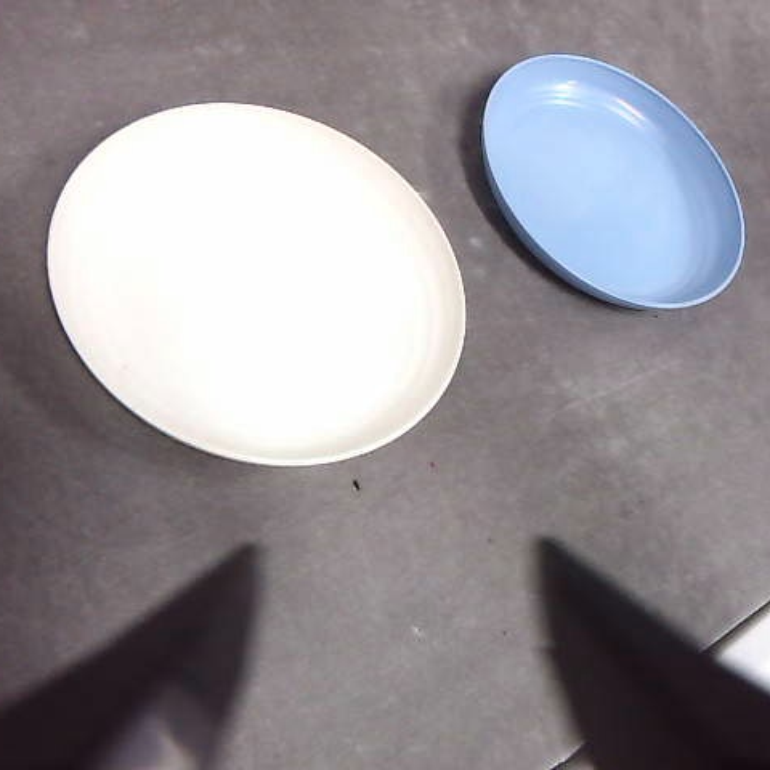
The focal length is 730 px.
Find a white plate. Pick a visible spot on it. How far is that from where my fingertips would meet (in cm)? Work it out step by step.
Where the fingertips would meet: at (406, 560), depth: about 12.3 cm
White plate: at (257, 279), depth: about 37.4 cm
Forward = object depth - fingertip depth = 37.4 - 12.3 = 25.1 cm
Right of the fingertips: about -7.4 cm
Down from the fingertips: about -8.4 cm
Total distance = sqrt(forward^2 + right^2 + down^2) = sqrt(25.1^2 + (-7.4)^2 + (-8.4)^2) = 27.5 cm
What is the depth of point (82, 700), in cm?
7.7
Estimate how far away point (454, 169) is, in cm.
46.4
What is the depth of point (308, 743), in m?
0.300
